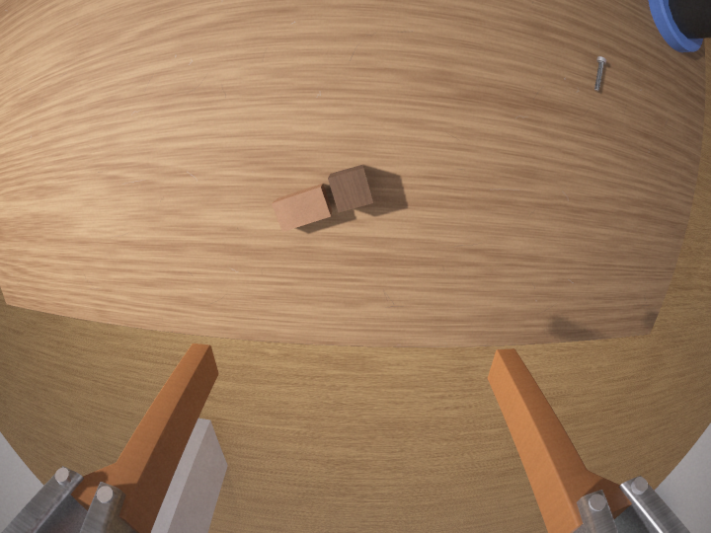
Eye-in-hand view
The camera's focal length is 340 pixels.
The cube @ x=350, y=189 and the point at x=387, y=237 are 6cm apart.
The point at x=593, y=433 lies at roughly 179cm from the camera.
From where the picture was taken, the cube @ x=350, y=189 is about 24cm away.
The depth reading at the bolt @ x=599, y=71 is 21cm.
